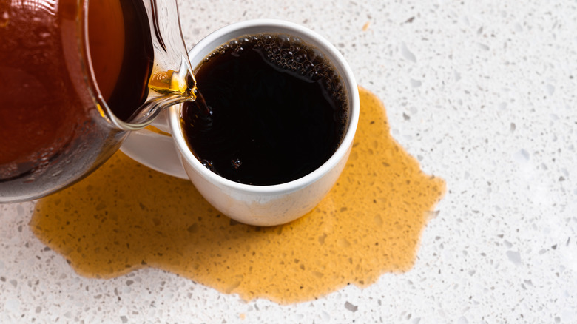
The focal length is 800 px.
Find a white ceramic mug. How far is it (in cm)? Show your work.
Location: (271, 194)
Opposite edges: (256, 223), (282, 21)
Size in the image = sqrt((282 - 256)^2 + (223 - 21)^2) = 204 px
True size: about 9.3 cm
Depth = focal length * true size / size in the image = 800 * 9.3 / 204 = 36.5 cm
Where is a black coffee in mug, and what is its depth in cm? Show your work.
Location: (265, 109)
Opposite edges: (184, 135), (344, 87)
Size in the image = sqrt((344 - 184)^2 + (135 - 87)^2) = 167 px
True size: about 8.1 cm
Depth = focal length * true size / size in the image = 800 * 8.1 / 167 = 38.8 cm
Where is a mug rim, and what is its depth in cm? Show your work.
Location: (315, 43)
Opposite edges: (214, 182), (322, 37)
Size in the image = sqrt((322 - 214)^2 + (182 - 37)^2) = 181 px
True size: about 8.1 cm
Depth = focal length * true size / size in the image = 800 * 8.1 / 181 = 35.8 cm
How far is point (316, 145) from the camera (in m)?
0.380
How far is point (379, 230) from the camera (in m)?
0.433
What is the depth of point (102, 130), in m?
0.315
